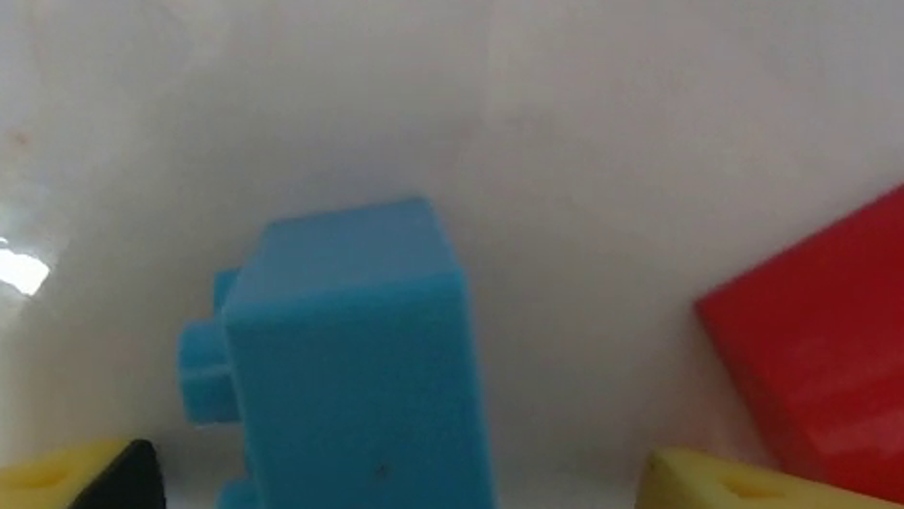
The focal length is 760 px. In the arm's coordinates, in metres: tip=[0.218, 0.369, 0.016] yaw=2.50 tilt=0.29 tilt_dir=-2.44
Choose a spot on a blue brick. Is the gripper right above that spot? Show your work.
Blue brick: at (357, 405)
Spot straight below the gripper: (406, 481)
Gap right in the picture ≈ -0.006 m
Gap up in the picture ≈ 0.023 m
Picture right, in the arm's axes = (cos(yaw), sin(yaw)) = (cos(2.50), sin(2.50)) = (-0.801, 0.598)
Picture up, in the arm's axes = (-sin(yaw), cos(yaw)) = (-0.598, -0.801)
Move = gap right × picture right + gap up × picture up = -0.006 × (-0.801, 0.598) + 0.023 × (-0.598, -0.801) = (-0.009, -0.022) m
Goal = tip + move = (0.218, 0.369) + (-0.009, -0.022) = (0.209, 0.347) m
Length of the move = √((-0.009)² + (-0.022)²) = 0.024 m
Lined up (within 0.02 m)? 0.024 ≥ 0.02, so no
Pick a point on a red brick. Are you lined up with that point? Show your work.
Red brick: at (872, 348)
Spot straight below the gripper: (406, 481)
Gap right in the picture ≈ 0.049 m
Gap up in the picture ≈ 0.021 m
Picture right, in the arm's axes = (cos(yaw), sin(yaw)) = (cos(2.50), sin(2.50)) = (-0.801, 0.598)
Picture up, in the arm's axes = (-sin(yaw), cos(yaw)) = (-0.598, -0.801)
Move = gap right × picture right + gap up × picture up = 0.049 × (-0.801, 0.598) + 0.021 × (-0.598, -0.801) = (-0.052, 0.012) m
Goal = tip + move = (0.218, 0.369) + (-0.052, 0.012) = (0.166, 0.381) m
Length of the move = √((-0.052)² + 0.012²) = 0.053 m
Lined up (within 0.02 m)? 0.053 ≥ 0.02, so no
